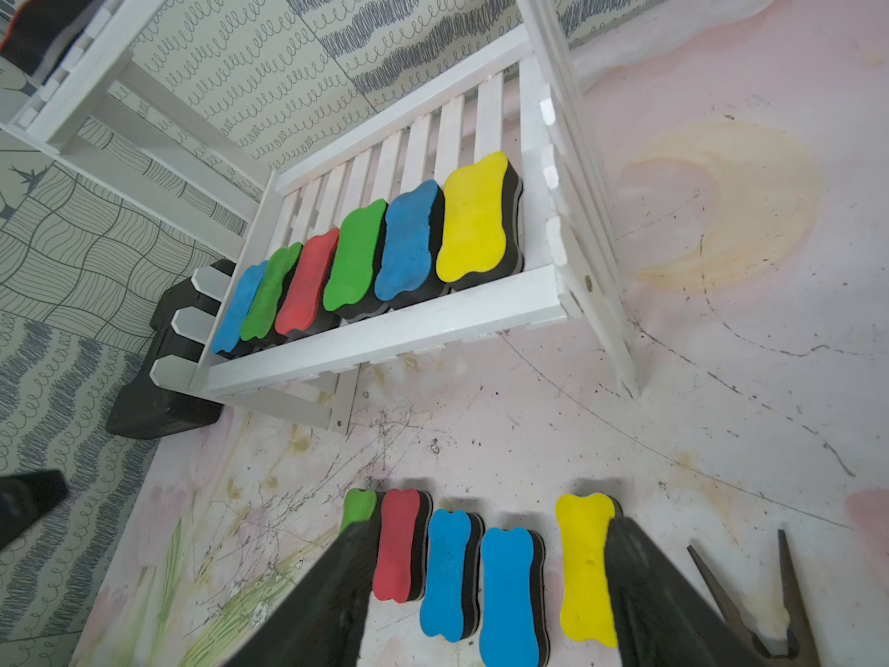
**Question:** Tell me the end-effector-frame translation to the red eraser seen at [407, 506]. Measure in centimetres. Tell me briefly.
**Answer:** It's 6.3 cm left, 16.2 cm down and 14.1 cm forward.

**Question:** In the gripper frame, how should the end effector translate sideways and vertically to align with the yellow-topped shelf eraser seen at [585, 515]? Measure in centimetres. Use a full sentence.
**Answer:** It's 6.0 cm right and 11.0 cm down in the gripper's frame.

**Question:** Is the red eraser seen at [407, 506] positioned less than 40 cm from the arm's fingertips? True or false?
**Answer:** true

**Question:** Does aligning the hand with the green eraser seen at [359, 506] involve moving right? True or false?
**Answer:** false

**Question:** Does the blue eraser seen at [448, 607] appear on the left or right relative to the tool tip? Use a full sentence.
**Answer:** To reach the blue eraser seen at [448, 607], the hand has to go left.

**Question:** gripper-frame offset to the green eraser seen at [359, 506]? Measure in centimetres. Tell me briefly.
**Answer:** Shift 10.8 cm left, 18.0 cm down and 15.5 cm forward.

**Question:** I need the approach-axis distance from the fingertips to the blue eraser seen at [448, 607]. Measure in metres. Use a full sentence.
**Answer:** The approach depth from the fingertips to the blue eraser seen at [448, 607] is about 0.081 m.

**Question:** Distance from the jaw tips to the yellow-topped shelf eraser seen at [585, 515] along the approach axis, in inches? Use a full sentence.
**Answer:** Measured along the approach axis, the fingertips are short of the yellow-topped shelf eraser seen at [585, 515] by 3.7 in.

